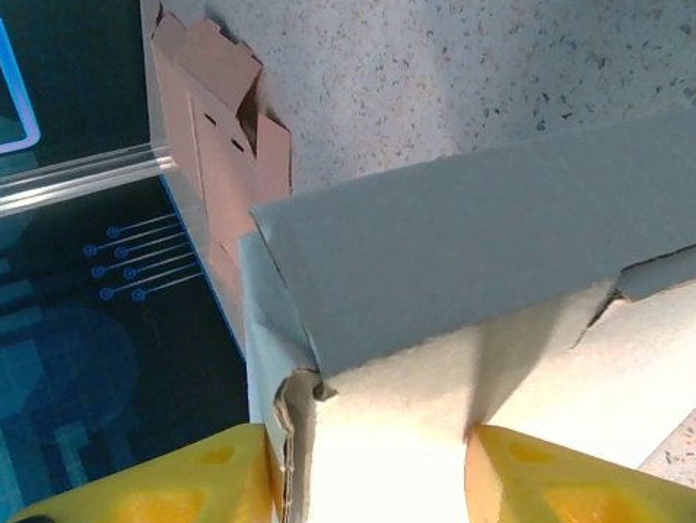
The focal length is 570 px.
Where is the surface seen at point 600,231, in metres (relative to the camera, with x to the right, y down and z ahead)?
(0.035, -0.004, 0.078)

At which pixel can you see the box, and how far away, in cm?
(540,240), 7.6 cm

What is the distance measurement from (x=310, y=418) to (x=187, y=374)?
2.555 ft

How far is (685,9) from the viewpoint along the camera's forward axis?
138 millimetres

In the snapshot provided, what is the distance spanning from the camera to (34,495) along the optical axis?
0.695 m

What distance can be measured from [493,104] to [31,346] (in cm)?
75.3

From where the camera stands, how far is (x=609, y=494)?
0.229ft

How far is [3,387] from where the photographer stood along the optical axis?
739 mm

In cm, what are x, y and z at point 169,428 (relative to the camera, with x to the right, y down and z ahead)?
(-23.5, 22.0, 76.5)

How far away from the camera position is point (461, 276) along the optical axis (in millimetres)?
71

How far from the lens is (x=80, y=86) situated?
29.42 inches

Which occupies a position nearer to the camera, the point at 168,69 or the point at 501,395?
the point at 501,395

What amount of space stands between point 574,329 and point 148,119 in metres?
0.876

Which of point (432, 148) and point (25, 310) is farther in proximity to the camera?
point (25, 310)

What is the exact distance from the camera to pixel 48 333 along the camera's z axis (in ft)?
2.561

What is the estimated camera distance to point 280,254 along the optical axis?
7.0cm

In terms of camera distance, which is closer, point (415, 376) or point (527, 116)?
point (415, 376)

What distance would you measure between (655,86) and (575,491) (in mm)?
124
